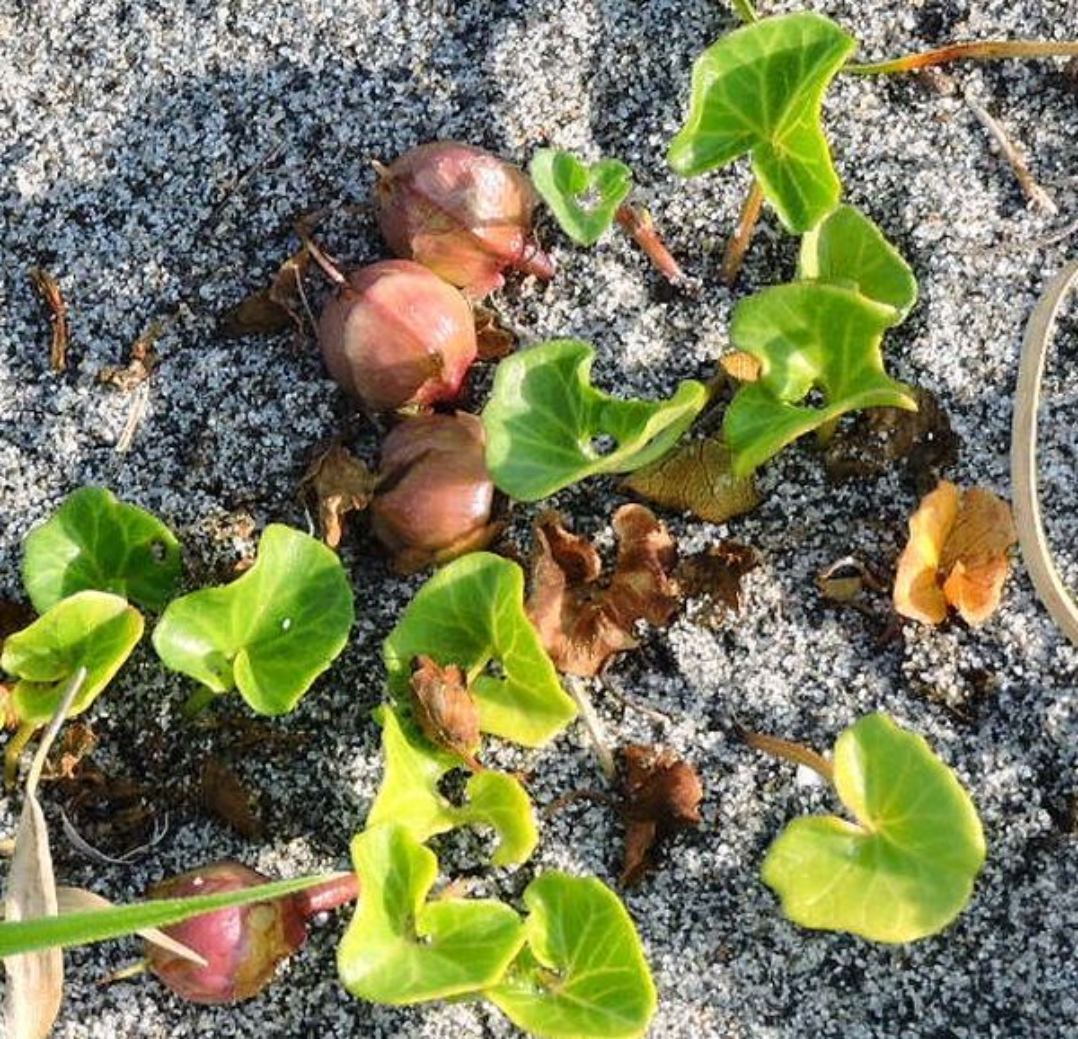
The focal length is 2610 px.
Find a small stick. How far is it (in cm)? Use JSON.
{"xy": [1012, 157], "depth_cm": 28.8}
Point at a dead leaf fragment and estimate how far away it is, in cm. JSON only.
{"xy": [592, 603], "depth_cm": 27.8}
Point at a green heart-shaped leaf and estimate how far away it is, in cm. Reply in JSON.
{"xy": [883, 843], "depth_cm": 26.0}
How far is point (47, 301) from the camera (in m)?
0.29
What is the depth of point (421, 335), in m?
0.28
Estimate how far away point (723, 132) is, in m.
0.28
